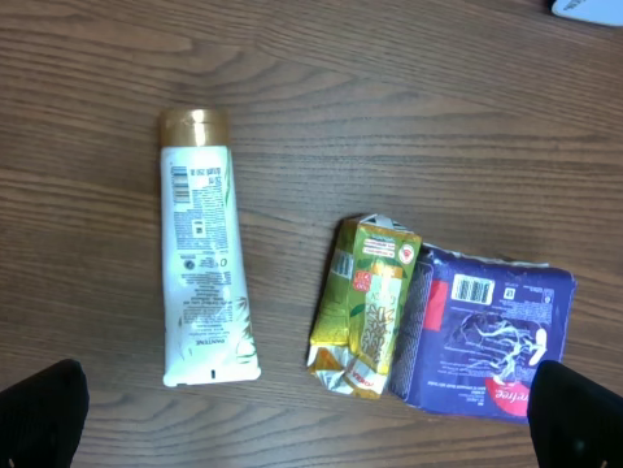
Query: Quick one: point 140,50 nearer the lens than point 445,209? Write 1 for yes and 0 for no.
Result: 1
Query: Quick one: point 517,169 nearer the lens than point 162,170? Write 1 for yes and 0 for no.
Result: 0
Query: Give me the depth of point 383,53. No need to be exact. Tell me briefly.
Result: About 14 inches.
Query: What's the camera's distance to point 135,182? No need to be exact. Answer in a sentence.
Result: It's about 13 inches away.
Query: Along the viewing direction, how far away is point 339,246? No need to be exact. Tell me briefly.
Result: Around 13 inches.
Query: If you measured straight from point 140,50 to point 383,53 with a ruler, what would you get? No need to be exact. Tell me briefly.
Result: 8 inches
